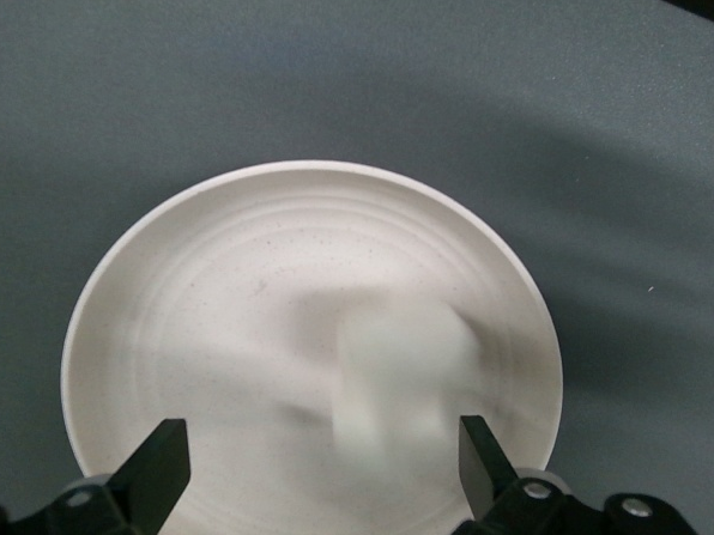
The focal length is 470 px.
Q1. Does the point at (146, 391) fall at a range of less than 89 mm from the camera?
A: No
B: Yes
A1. A: No

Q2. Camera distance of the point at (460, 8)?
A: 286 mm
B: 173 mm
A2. B: 173 mm

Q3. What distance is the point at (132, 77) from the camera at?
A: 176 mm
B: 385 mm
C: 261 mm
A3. A: 176 mm

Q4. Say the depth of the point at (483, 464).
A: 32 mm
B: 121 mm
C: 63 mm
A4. B: 121 mm

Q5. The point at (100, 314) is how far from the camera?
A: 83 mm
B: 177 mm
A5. B: 177 mm

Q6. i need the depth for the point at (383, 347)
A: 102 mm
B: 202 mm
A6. B: 202 mm

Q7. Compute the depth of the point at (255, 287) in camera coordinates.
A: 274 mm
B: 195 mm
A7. B: 195 mm

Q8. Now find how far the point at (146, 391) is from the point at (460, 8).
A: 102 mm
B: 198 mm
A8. B: 198 mm

